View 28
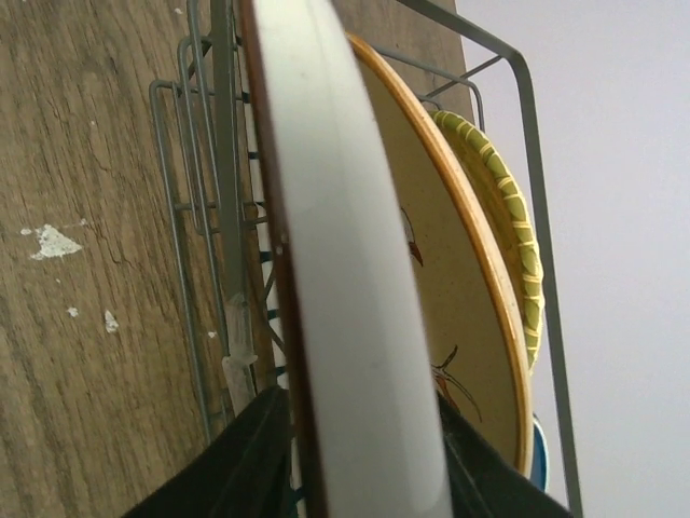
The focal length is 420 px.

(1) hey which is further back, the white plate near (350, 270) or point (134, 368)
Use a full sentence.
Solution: In terms of distance to the camera, between the white plate near (350, 270) and point (134, 368) the larger belongs to point (134, 368).
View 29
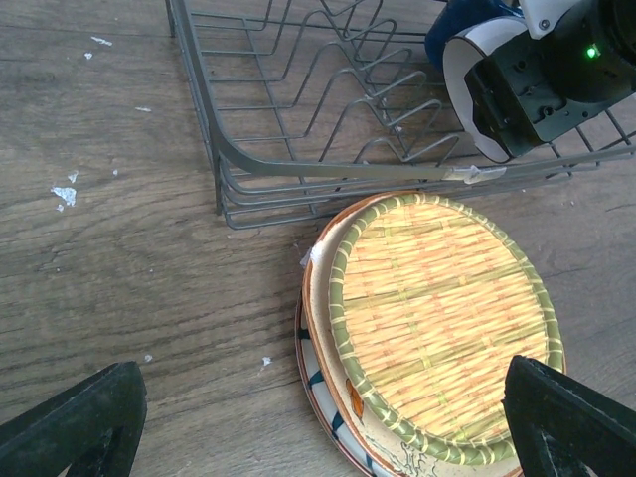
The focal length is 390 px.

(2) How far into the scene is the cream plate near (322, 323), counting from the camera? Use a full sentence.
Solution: From the look of it, the cream plate near (322, 323) is 0.227 meters from the camera.
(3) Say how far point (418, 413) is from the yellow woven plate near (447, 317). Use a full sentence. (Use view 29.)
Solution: Between point (418, 413) and the yellow woven plate near (447, 317), the distance is 0.072 meters.
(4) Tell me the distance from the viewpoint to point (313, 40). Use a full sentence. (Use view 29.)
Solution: The range from the camera to point (313, 40) is 0.389 meters.
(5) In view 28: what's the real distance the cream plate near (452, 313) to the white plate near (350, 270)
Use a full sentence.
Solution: A string stretched from the cream plate near (452, 313) to the white plate near (350, 270) would measure 0.062 meters.
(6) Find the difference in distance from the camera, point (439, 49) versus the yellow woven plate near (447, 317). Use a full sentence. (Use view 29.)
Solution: Relative to the yellow woven plate near (447, 317), point (439, 49) is further back by 0.105 meters.
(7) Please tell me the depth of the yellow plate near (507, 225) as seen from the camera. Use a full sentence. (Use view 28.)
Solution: The camera sees the yellow plate near (507, 225) at a depth of 0.175 meters.
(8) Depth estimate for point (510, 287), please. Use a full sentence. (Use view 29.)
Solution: The z-distance from the camera to point (510, 287) is 0.292 meters.
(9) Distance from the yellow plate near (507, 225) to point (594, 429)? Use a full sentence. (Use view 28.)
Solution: The estimated distance from the yellow plate near (507, 225) to point (594, 429) is 0.417 meters.
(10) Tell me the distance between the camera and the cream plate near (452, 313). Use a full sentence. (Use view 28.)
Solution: The distance between the lens and the cream plate near (452, 313) is 0.110 meters.
